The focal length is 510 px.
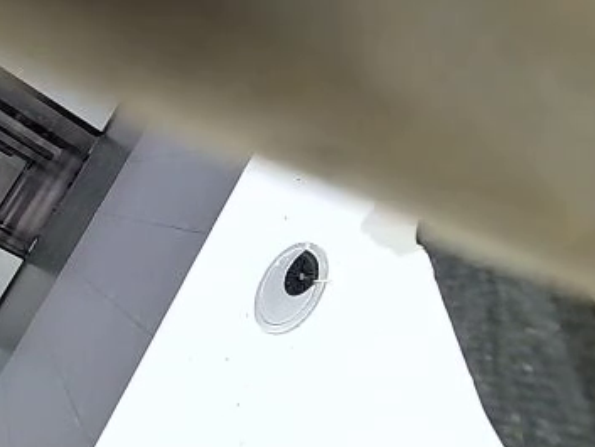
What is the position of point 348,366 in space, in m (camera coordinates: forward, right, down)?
(0.263, 0.024, 0.071)

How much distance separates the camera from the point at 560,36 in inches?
1.79

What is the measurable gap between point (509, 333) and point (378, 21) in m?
0.04

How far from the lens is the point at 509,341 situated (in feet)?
0.23

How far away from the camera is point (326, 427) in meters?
0.25

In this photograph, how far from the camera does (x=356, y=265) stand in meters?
0.30

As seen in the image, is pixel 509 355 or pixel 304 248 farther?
pixel 304 248

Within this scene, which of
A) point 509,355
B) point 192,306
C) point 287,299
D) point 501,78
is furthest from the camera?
point 192,306

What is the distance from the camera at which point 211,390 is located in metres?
0.34

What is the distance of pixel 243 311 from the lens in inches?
14.47

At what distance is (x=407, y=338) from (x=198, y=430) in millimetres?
164

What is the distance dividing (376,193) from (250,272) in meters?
0.35

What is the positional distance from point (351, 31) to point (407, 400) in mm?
205

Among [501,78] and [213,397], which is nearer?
[501,78]

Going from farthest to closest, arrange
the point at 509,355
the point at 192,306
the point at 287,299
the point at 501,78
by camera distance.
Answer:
the point at 192,306, the point at 287,299, the point at 509,355, the point at 501,78

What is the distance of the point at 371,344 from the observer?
259 millimetres

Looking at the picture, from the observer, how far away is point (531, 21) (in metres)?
0.05

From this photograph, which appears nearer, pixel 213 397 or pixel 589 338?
pixel 589 338

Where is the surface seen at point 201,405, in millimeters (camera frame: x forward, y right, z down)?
(342, -65, 124)

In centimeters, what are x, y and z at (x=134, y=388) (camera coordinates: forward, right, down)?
(44.0, -14.6, 14.8)

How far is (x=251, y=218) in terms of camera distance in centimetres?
44.3
